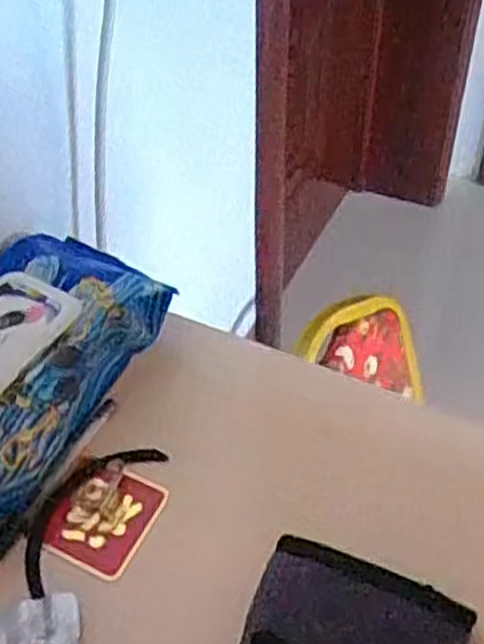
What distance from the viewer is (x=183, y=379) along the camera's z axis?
0.49 m

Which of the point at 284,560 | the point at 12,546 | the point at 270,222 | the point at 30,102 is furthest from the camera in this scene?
the point at 270,222

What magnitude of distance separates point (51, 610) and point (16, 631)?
0.062 ft

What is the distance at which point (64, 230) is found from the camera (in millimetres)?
584

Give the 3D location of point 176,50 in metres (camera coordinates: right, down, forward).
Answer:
(-0.066, -0.275, 0.814)

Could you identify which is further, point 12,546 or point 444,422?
point 444,422

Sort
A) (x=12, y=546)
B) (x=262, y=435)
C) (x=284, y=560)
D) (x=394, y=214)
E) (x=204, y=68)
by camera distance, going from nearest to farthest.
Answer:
1. (x=284, y=560)
2. (x=12, y=546)
3. (x=262, y=435)
4. (x=204, y=68)
5. (x=394, y=214)

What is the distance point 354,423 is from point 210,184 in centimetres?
50.9

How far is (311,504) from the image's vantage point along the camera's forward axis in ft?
1.47

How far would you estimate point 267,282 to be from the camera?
3.425ft

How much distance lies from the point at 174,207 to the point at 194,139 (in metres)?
0.08

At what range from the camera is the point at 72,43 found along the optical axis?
0.52 meters

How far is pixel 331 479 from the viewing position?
1.494ft

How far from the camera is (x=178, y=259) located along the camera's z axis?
96.5cm

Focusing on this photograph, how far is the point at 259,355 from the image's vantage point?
503 mm

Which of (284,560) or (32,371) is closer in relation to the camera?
(284,560)

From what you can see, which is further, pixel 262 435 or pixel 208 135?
pixel 208 135

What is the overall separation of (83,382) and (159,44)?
48.1cm

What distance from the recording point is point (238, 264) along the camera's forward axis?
0.99m

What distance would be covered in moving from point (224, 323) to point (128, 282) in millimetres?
543

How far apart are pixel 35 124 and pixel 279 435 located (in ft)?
0.89

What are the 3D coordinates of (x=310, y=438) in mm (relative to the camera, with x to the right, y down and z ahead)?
(38, 66, 473)

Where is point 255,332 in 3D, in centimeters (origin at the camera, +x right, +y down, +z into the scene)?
(1.6, 1.3, 104.6)
